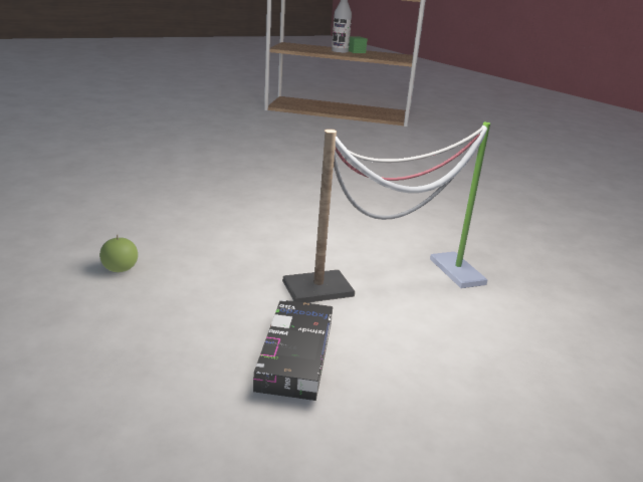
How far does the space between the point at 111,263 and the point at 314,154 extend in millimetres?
877

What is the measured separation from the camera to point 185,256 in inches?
44.08

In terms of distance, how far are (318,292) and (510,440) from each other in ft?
1.307

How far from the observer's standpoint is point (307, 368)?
2.588ft

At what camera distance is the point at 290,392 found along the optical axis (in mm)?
780

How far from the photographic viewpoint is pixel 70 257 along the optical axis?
3.557ft

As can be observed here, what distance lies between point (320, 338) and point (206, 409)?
194 millimetres

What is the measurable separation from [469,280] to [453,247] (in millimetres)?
169

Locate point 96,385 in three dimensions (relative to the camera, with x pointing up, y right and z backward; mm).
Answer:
(-195, -303, -779)

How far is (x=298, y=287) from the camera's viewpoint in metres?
1.016

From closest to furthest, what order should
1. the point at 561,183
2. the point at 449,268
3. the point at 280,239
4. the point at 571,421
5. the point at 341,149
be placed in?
the point at 571,421
the point at 341,149
the point at 449,268
the point at 280,239
the point at 561,183

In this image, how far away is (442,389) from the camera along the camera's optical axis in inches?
32.38

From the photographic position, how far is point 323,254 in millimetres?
1003

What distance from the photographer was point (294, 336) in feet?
2.792

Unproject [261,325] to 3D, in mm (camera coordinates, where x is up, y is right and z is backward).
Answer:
(-137, -96, -930)

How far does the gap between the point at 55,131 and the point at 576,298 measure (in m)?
1.541

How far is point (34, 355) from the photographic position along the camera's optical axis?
2.703 ft

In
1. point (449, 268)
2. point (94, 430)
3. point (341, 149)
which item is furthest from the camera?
point (449, 268)

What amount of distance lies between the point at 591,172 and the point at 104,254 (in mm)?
1467

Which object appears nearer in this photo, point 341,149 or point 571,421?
point 571,421

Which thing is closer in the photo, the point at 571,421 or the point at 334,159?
the point at 571,421

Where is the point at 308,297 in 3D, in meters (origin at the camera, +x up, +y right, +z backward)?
(-0.098, -0.022, -0.995)
